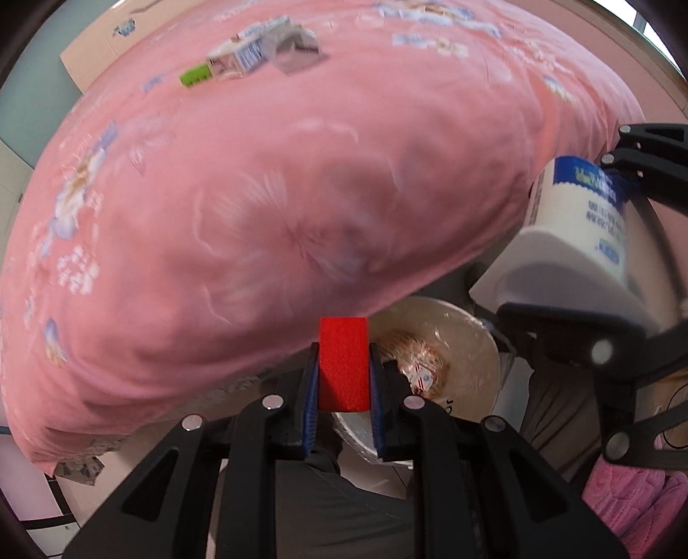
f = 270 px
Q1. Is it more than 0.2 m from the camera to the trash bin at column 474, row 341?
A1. yep

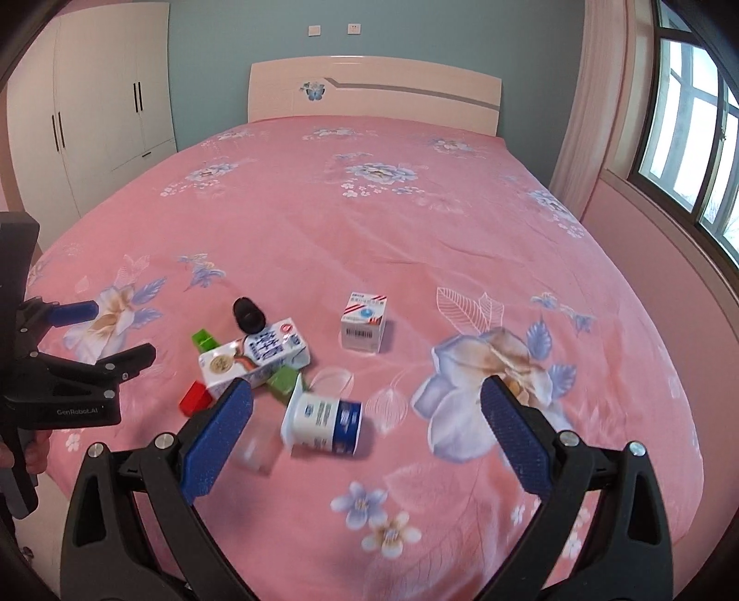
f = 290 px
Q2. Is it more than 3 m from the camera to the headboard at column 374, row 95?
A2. nope

